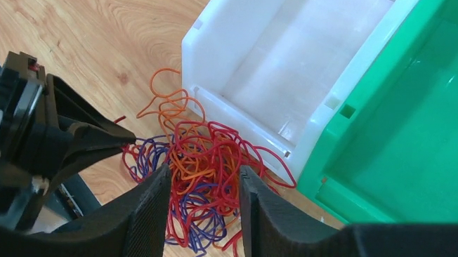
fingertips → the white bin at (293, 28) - 7 inches
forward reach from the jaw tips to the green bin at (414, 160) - 2 inches
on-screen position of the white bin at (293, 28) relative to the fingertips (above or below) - above
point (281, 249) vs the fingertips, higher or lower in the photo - lower
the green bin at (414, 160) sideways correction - 6 inches to the right
